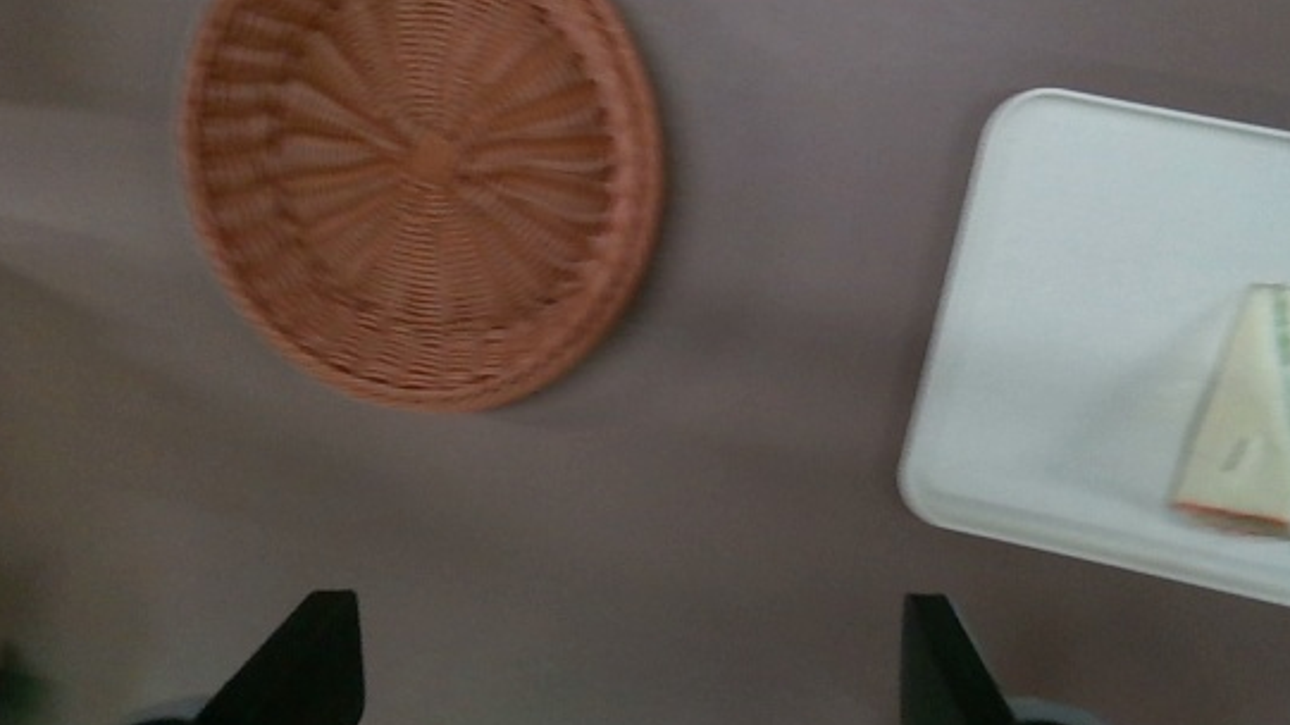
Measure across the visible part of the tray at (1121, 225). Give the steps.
True size ≈ 26.5 cm
Opposite edges: (1177, 577), (1274, 132)
Size in pixels = sqrt((1274 - 1177)^2 + (577 - 132)^2) = 455 px
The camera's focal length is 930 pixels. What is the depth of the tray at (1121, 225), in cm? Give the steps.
Depth = focal length * true size / size in pixels = 930 * 26.5 / 455 = 54.2 cm
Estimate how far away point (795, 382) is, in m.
0.570
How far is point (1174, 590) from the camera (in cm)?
55.9
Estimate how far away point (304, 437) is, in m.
0.630
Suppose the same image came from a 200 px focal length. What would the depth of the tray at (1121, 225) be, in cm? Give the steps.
Depth = focal length * true size / size in pixels = 200 * 26.5 / 455 = 11.6 cm
